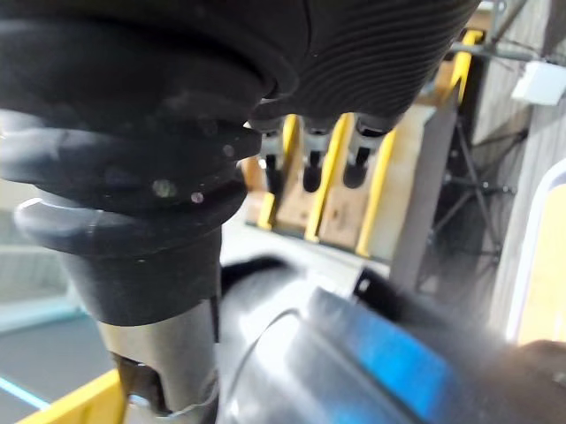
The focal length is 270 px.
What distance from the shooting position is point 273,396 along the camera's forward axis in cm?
14.9

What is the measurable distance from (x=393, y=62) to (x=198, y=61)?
0.062 m

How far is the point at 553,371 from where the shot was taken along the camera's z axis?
15.0cm

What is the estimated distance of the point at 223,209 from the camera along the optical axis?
0.070 metres

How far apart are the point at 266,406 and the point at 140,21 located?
17.1 centimetres

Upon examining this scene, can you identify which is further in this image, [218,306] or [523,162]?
[523,162]

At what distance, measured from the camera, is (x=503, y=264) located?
1.008 metres

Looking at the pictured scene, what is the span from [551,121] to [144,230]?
4.366 ft

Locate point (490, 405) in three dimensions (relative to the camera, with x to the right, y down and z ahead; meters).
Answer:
(0.085, 0.073, 0.105)

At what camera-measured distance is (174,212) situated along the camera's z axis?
0.203 feet

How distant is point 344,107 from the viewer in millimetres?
106

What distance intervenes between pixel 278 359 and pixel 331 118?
0.447ft

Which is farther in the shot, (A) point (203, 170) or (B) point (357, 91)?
(B) point (357, 91)

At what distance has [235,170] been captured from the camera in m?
0.076

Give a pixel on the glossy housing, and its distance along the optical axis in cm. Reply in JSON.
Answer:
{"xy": [354, 354], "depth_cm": 14.2}

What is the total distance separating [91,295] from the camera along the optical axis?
0.069m

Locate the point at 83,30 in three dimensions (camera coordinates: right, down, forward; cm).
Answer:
(-2.8, -2.8, 3.9)

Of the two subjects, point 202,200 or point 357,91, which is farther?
point 357,91
